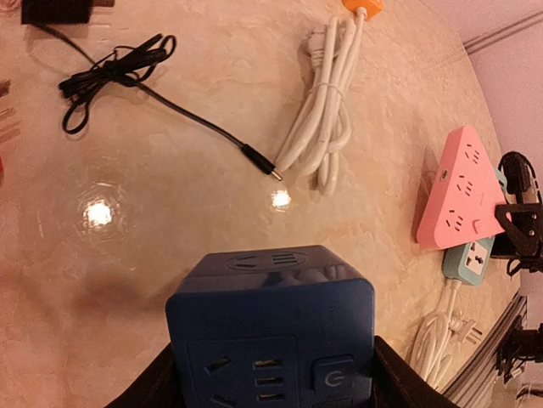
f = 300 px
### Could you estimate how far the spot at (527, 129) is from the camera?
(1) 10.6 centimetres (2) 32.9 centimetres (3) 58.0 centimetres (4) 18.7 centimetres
3

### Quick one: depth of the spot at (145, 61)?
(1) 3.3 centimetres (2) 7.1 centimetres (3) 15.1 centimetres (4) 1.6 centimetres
3

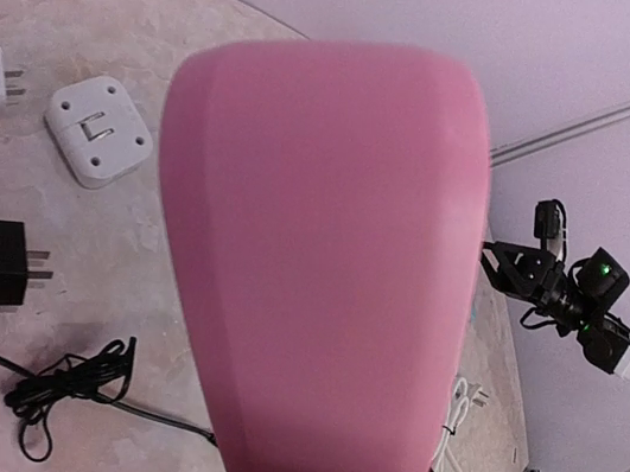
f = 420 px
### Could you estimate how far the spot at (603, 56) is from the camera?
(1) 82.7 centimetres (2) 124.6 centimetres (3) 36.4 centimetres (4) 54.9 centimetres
4

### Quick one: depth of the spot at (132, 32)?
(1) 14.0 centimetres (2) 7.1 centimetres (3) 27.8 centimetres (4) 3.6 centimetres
3

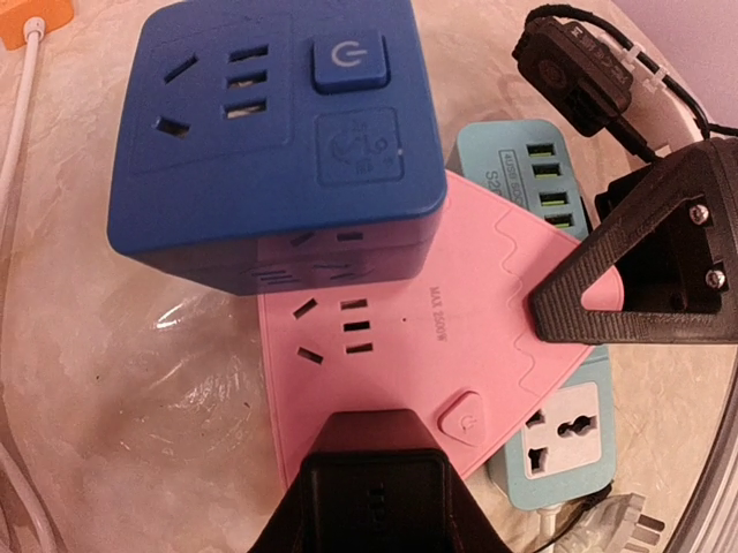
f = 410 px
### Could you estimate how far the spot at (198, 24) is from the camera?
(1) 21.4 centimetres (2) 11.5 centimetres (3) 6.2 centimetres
3

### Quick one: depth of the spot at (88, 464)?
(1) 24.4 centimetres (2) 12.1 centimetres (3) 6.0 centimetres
2

